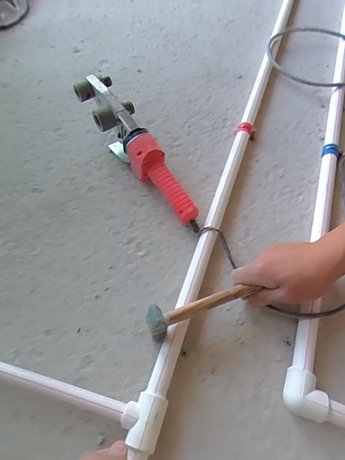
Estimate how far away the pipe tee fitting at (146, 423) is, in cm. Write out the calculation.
Edge pixels: (146, 390), (129, 449)
Real span ≈ 7.5 cm
Span in the image = √((146 − 129)² + (449 − 390)²) = 61 px
Focal length ≈ 310 px
Distance from the camera = focal length × real span / span in the image = 310 × 7.5 / 61 = 38.1 cm
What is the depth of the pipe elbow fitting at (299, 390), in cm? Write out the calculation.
Edge pixels: (306, 370), (306, 418)
Real span ≈ 6.1 cm
Span in the image = 418 − 370 = 48 px
Distance from the camera = focal length × real span / span in the image = 310 × 6.1 / 48 = 39.4 cm
